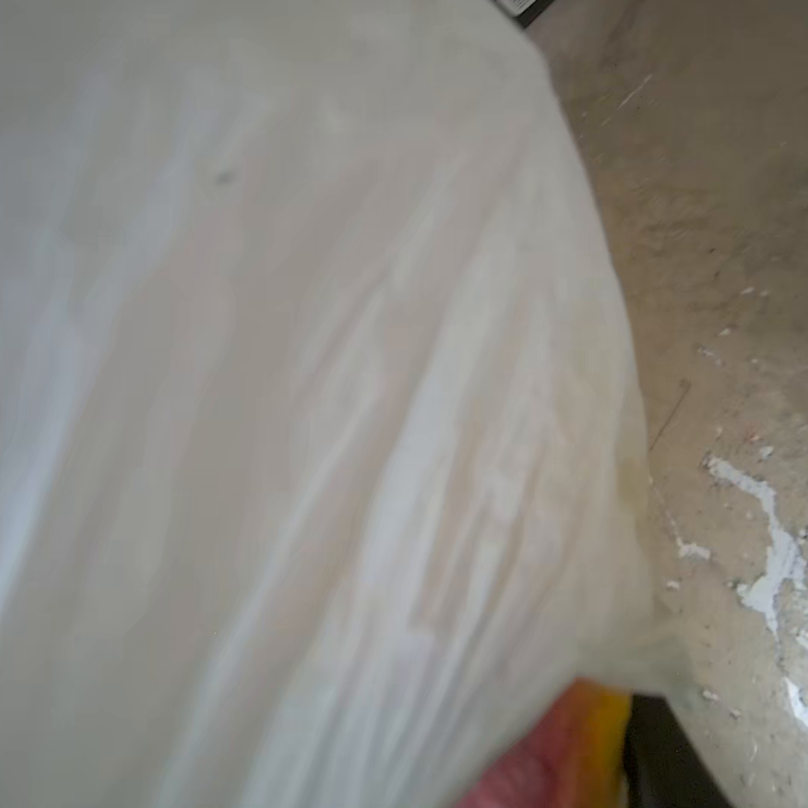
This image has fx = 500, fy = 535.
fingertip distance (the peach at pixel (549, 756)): 2.8 cm
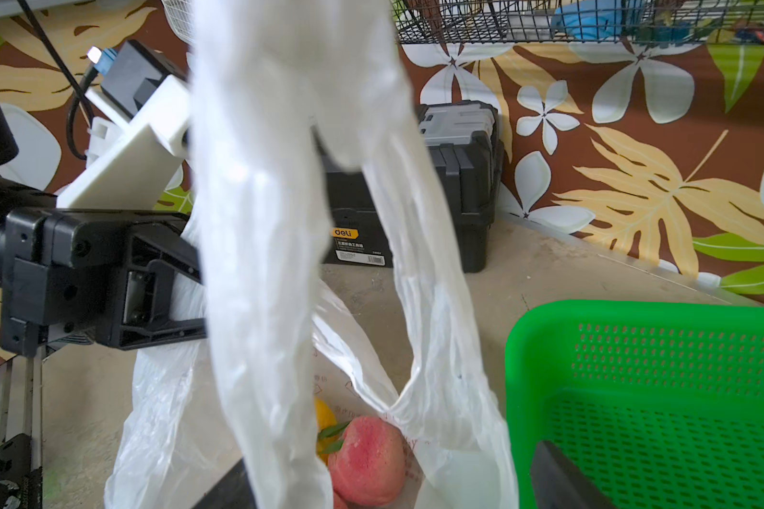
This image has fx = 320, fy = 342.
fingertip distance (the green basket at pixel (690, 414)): 35.8 cm
